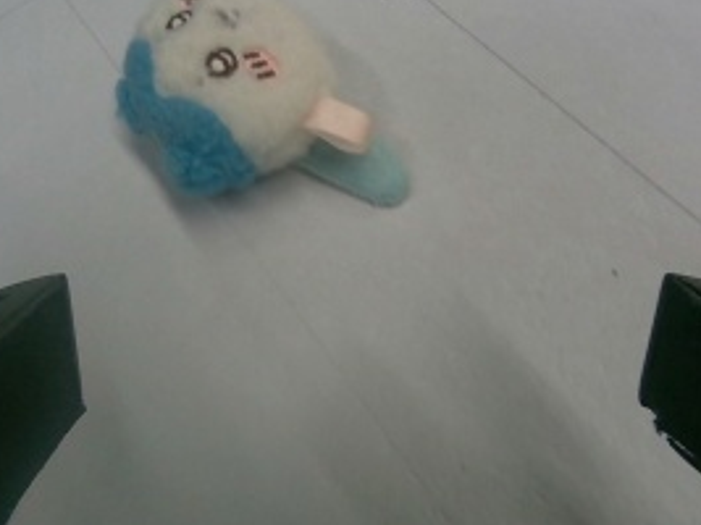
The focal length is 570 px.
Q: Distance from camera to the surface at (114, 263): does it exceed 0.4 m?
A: No.
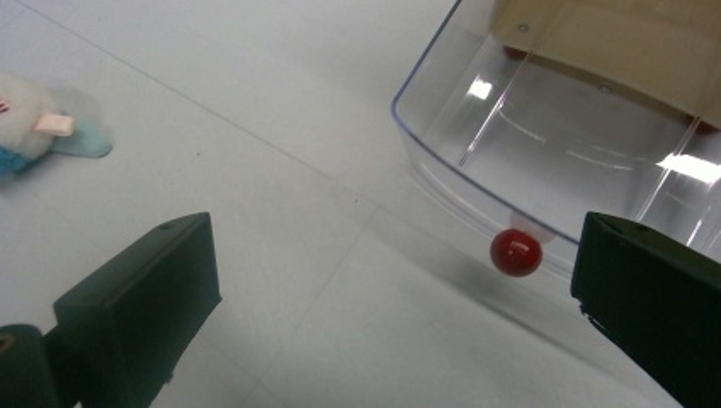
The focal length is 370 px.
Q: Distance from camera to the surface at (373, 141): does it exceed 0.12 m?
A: Yes.
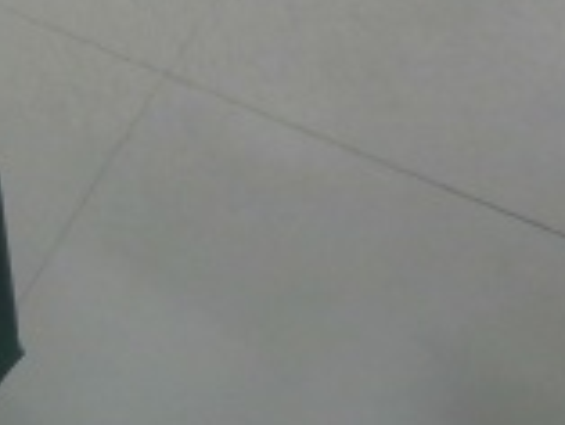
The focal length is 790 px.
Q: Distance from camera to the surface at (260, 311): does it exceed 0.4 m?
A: No.
